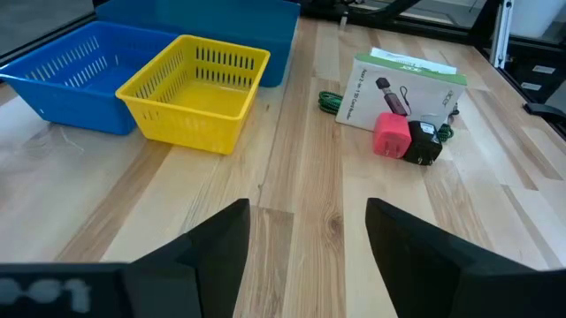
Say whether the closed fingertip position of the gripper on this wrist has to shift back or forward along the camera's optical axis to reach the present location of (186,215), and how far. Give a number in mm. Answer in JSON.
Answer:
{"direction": "forward", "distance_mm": 123}

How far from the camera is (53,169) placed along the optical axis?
0.816 feet

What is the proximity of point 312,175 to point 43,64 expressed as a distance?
0.293 meters

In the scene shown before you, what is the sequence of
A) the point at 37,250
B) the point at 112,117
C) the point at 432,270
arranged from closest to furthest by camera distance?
the point at 432,270
the point at 37,250
the point at 112,117

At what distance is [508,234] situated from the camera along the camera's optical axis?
0.863ft

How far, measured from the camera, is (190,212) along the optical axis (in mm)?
236

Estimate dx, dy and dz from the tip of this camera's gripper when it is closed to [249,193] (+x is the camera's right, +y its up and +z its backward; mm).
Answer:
(-42, -9, -149)

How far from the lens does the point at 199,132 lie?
262 mm

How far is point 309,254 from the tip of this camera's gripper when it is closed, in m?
0.125

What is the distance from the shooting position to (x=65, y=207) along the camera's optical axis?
0.734 ft

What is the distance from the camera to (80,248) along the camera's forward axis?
20.2 cm

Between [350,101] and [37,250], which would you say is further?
[350,101]

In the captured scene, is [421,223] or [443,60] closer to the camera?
[421,223]

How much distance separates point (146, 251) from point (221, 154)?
0.117m

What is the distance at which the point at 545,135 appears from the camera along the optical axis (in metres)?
0.404

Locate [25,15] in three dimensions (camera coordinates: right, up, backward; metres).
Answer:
(-2.247, 1.267, -2.459)

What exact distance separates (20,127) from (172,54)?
16.6 centimetres

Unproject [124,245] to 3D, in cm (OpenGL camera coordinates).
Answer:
(-11.8, -6.1, -20.8)

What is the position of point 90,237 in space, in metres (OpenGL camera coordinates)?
(-0.143, -0.056, -0.209)

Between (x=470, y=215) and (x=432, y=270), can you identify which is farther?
(x=470, y=215)

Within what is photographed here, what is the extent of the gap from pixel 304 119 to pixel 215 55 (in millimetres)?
137

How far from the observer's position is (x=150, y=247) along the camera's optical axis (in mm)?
209

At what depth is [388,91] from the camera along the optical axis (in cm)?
31.3

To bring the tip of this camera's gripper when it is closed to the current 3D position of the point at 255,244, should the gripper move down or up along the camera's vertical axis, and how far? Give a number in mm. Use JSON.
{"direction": "down", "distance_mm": 45}

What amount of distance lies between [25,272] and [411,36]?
76.5 centimetres

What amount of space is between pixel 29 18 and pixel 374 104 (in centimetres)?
332.9

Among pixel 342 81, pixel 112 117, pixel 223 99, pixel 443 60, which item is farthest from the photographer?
pixel 443 60
